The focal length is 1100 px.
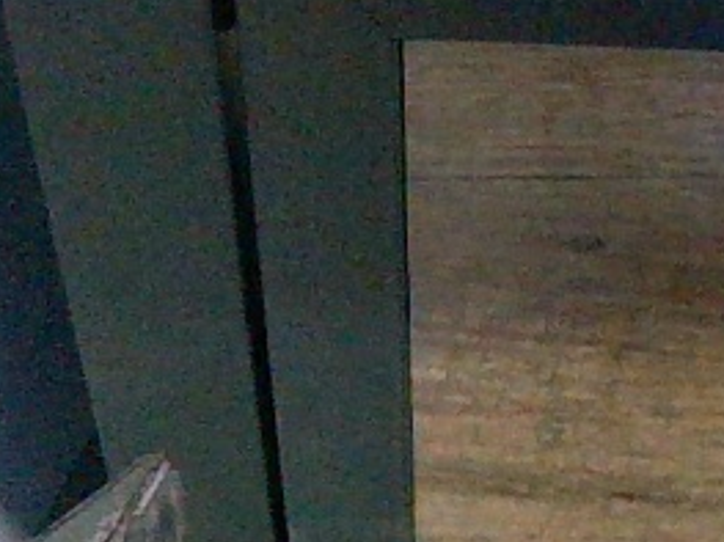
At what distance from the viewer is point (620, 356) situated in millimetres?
234

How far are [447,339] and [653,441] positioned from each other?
54 millimetres

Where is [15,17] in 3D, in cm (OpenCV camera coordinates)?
(-6.0, -4.5, 20.4)

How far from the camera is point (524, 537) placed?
0.878 feet

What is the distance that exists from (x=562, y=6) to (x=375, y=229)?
0.058m

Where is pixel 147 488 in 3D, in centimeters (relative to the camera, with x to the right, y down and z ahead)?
(-1.8, 1.8, 9.5)

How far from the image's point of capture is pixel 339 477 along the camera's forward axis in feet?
0.847

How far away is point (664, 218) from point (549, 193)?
2.4 cm

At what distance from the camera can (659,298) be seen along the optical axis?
0.735 feet

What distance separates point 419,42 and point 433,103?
12 mm

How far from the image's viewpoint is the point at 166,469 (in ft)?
0.329

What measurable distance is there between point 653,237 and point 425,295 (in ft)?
0.161

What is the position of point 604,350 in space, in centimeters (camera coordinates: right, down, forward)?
(5.3, 1.7, 23.4)

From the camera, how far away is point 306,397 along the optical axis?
246mm

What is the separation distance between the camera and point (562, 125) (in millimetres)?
207

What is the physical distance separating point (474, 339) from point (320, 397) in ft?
0.120

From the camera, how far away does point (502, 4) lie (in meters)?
0.185

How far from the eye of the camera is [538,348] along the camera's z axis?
0.236 meters
